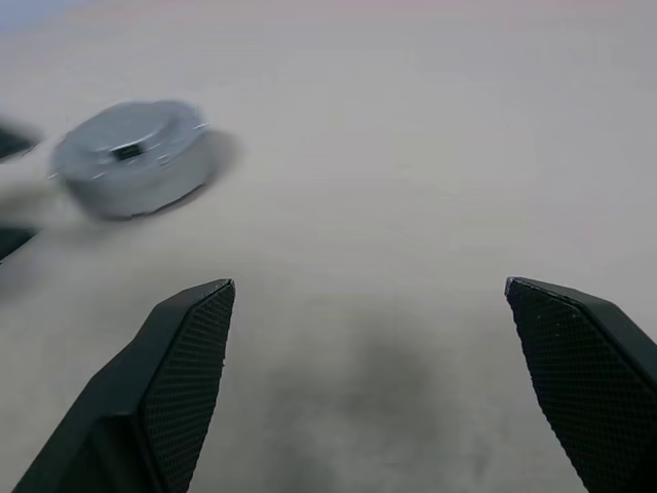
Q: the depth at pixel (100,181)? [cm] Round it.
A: It's 20 cm away.
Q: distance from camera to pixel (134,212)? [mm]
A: Pixel (134,212) sits about 211 mm away.
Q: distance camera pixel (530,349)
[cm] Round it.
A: It's roughly 9 cm from the lens.
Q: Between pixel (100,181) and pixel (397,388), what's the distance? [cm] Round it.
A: Around 17 cm.
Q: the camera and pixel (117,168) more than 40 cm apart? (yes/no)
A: No.
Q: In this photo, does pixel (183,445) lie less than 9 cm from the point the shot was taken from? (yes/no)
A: Yes.
